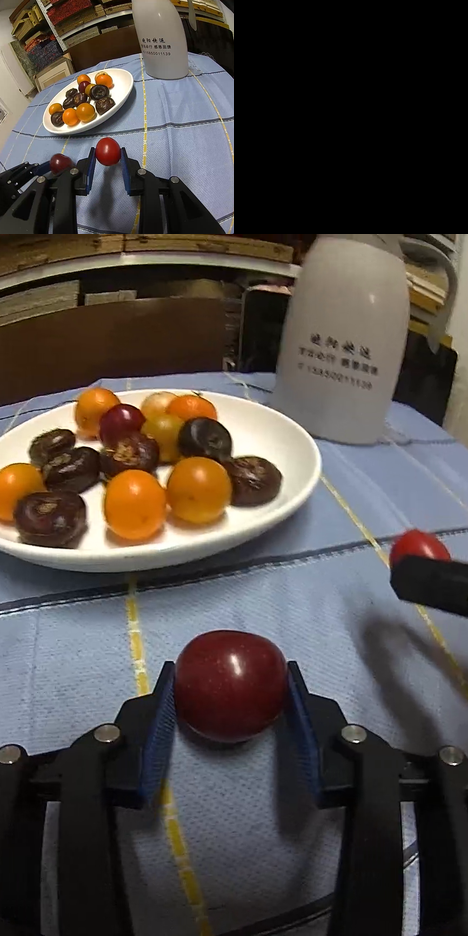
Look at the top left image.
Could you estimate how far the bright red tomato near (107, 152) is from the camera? about 11.1 cm
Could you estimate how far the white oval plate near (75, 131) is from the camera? about 18.1 cm
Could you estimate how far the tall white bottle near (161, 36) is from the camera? about 18.6 cm
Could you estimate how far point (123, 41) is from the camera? about 85.2 cm
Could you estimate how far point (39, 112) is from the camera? about 37.5 cm
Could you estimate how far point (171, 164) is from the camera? about 12.7 cm
